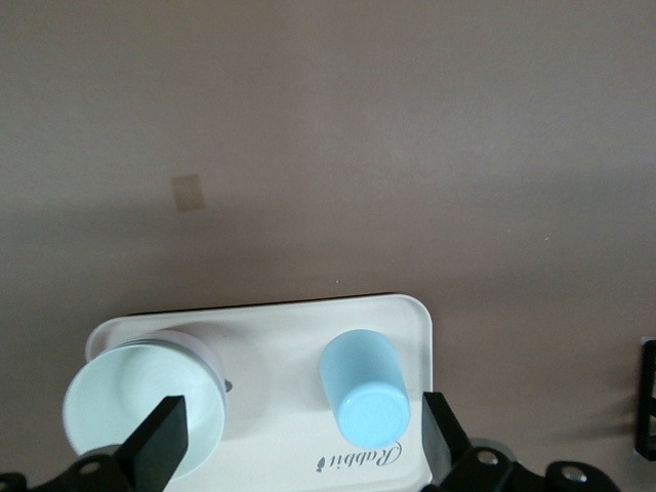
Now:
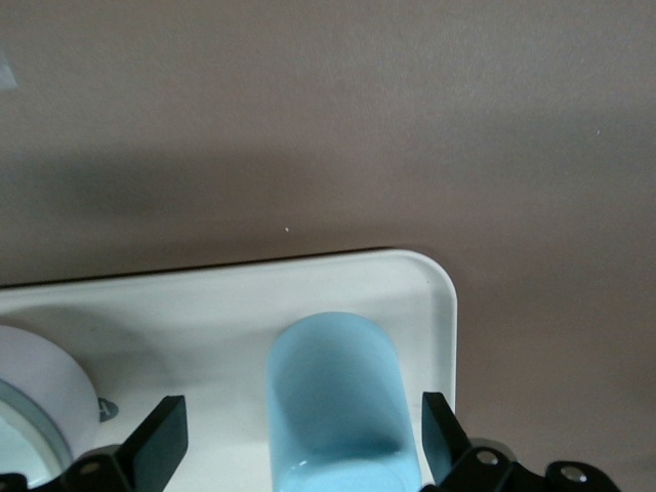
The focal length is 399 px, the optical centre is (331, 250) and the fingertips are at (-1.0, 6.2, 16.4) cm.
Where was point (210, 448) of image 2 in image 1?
[285, 414]
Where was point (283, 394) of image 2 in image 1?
[337, 369]
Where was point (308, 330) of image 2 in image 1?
[347, 338]
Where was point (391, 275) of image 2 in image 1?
[393, 308]
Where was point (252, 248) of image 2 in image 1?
[317, 292]
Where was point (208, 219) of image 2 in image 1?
[294, 276]
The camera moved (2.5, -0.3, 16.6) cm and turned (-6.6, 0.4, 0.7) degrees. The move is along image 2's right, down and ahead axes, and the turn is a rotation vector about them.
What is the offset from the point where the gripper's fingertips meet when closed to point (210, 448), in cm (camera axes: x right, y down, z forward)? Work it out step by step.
Match in image 1: (285, 414)
Lens distortion: small
Without the rotation = (285, 414) rotated by (6.6, -0.4, -0.7) degrees = (286, 363)
Disparity in y = 363 - 448 = -85 px
Pixels from centre = 363 - 250 = 113 px
Depth = (focal length * move down - pixels from centre * move ahead) / disparity = (399 * (-0.3) - 113 * 16.6) / (-85) = (-119.7 - 1875.8) / (-85) = -1995.5 / (-85) = 23.5 cm
Right of the camera: about -7.2 cm
Down from the camera: about 11.8 cm
Offset = (right, down, depth) - fingertips = (-7.2, 11.8, 23.5) - (-1.0, 6.2, 16.4) = (-6.2, 5.6, 7.1) cm
Between the fingers? no
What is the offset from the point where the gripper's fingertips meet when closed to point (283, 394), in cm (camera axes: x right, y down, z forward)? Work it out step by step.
Match in image 1: (337, 369)
Lens distortion: small
Without the rotation = (337, 369) rotated by (6.6, -0.4, -0.7) degrees = (335, 320)
Disparity in y = 320 - 394 = -74 px
Pixels from centre = 320 - 250 = 70 px
Depth = (focal length * move down - pixels from centre * move ahead) / disparity = (399 * (-0.3) - 70 * 16.6) / (-74) = (-119.7 - 1162) / (-74) = -1281.7 / (-74) = 17.3 cm
Right of the camera = (x - centre x) * depth / focal length = (283 - 331) * 17.3 / 399 = -2.1 cm
Down from the camera = (y - centre y) * depth / focal length = (394 - 250) * 17.3 / 399 = 6.2 cm
Offset = (right, down, depth) - fingertips = (-2.1, 6.2, 17.3) - (-1.0, 6.2, 16.4) = (-1.1, 0.0, 0.9) cm
Between the fingers? maybe
